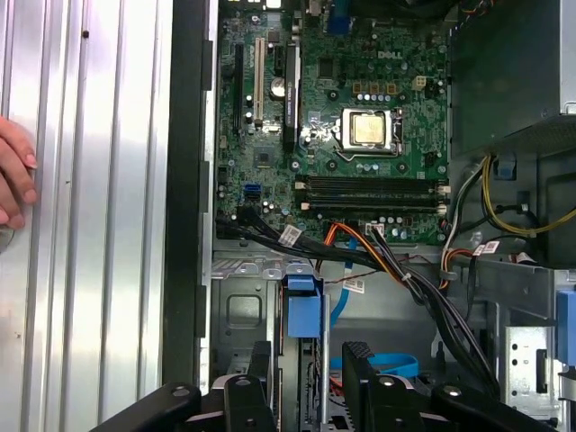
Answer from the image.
**Does the camera see the blue-bracketed silver disk at x=303, y=310 from a shorter distance than point x=216, y=409? Write 1 for yes and 0 for no.**
0

**What's the depth of point x=447, y=376 in this frame?**
38.1 centimeters

**Point x=283, y=215 — depth?**
37.6 centimeters

